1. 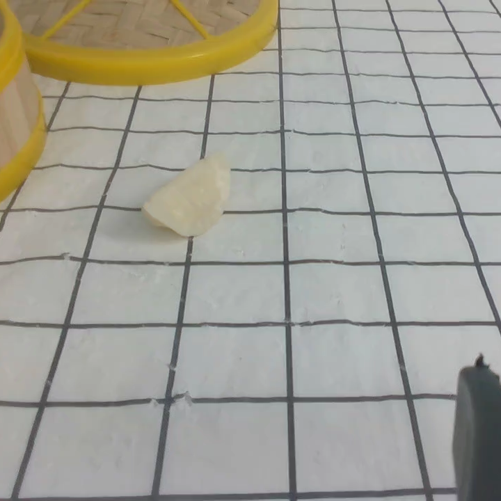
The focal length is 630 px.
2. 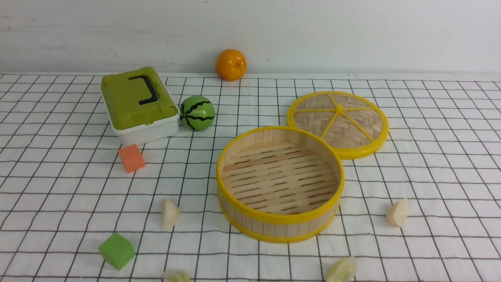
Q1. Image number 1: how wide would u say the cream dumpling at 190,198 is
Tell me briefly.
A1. 31 millimetres wide.

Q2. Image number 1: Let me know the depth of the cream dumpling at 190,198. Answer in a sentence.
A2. The depth is 321 millimetres.

